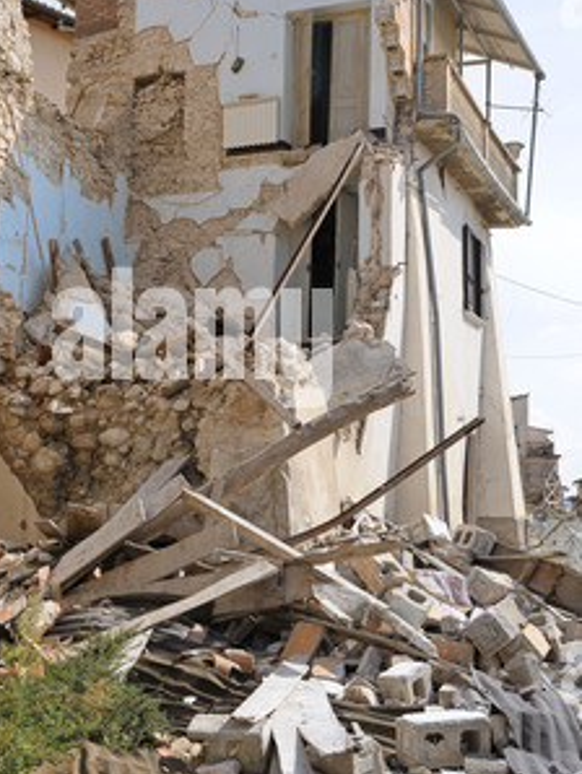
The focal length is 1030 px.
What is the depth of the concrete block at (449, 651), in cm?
836.7
